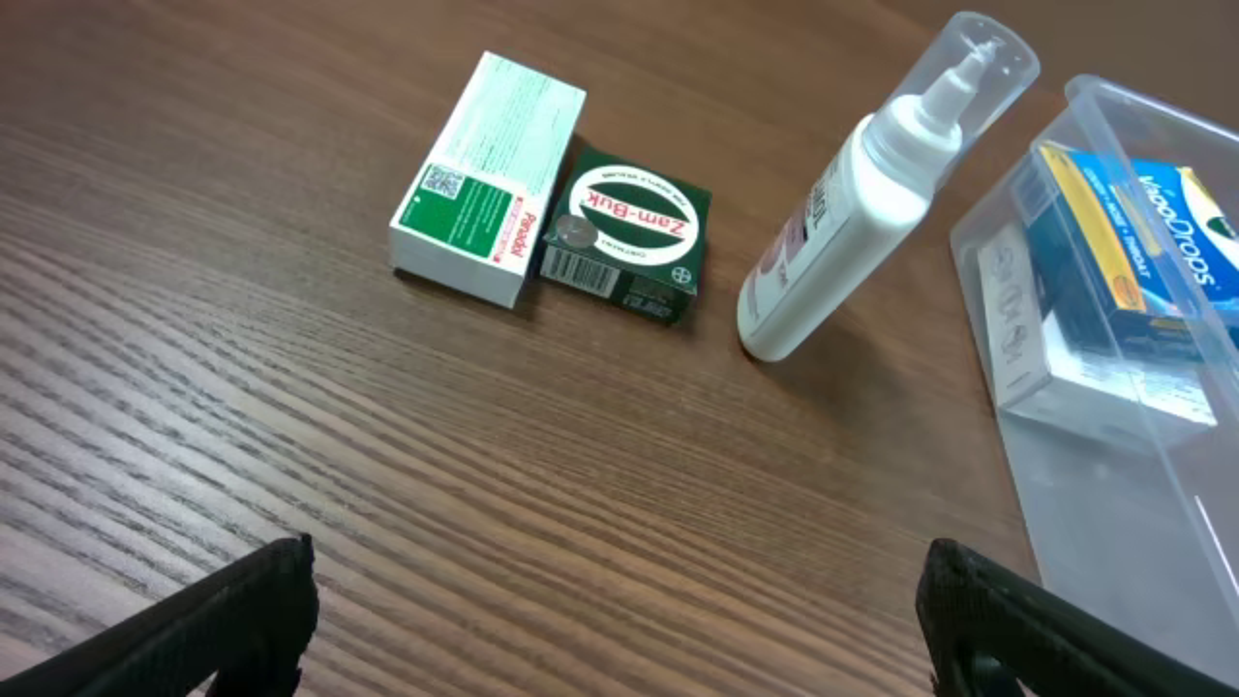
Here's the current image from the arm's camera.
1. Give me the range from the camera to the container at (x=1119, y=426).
Approximately 234mm
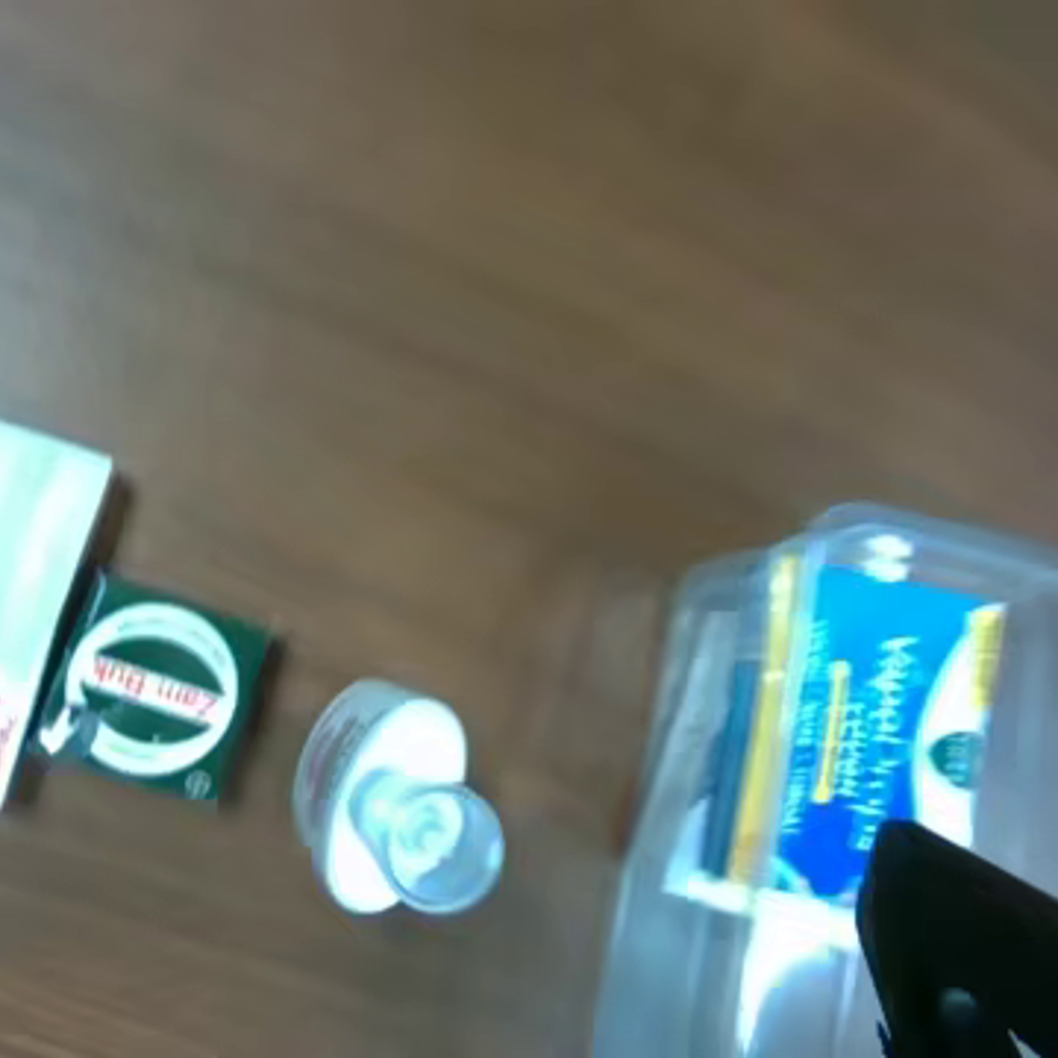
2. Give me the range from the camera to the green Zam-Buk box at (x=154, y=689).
Approximately 318mm
